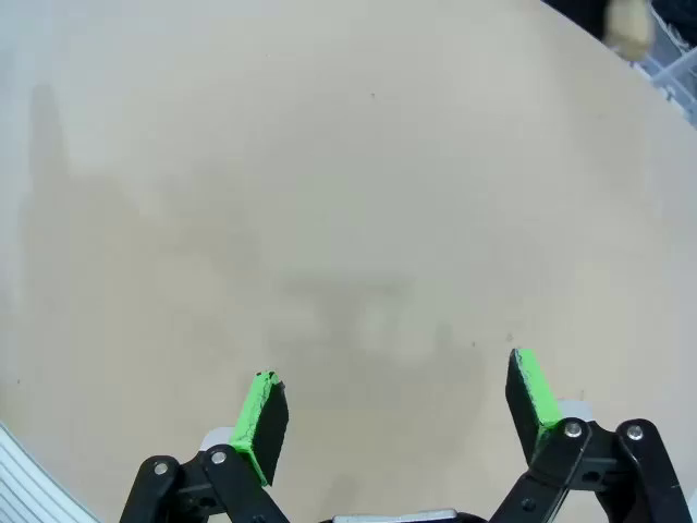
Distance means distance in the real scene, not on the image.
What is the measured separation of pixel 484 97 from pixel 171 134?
0.239 metres

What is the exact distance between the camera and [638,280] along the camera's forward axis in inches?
9.47

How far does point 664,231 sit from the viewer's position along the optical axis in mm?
245

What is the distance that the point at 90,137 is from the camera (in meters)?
0.276

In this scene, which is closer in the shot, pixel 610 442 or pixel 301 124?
pixel 610 442

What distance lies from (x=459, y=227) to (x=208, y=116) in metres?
0.200

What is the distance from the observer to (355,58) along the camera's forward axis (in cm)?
27.7

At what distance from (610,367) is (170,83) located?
1.325 feet

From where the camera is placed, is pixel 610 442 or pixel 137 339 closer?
pixel 610 442

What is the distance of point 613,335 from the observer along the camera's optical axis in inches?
9.28

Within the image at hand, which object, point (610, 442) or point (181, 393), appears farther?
point (181, 393)

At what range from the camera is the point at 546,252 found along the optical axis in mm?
247

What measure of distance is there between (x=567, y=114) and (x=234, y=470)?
1.058ft

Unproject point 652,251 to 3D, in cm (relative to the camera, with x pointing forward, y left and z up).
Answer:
(24.3, -24.3, 1.8)

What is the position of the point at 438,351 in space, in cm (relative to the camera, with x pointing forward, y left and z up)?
(24.0, -6.0, -4.9)

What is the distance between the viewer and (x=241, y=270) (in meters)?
0.252

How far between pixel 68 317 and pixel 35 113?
0.715 feet

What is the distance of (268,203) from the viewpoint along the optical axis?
259mm

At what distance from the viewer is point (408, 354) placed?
240mm

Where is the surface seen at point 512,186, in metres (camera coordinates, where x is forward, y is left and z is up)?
(0.256, -0.118, 0.060)

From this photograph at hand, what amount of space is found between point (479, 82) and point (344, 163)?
12.8 cm
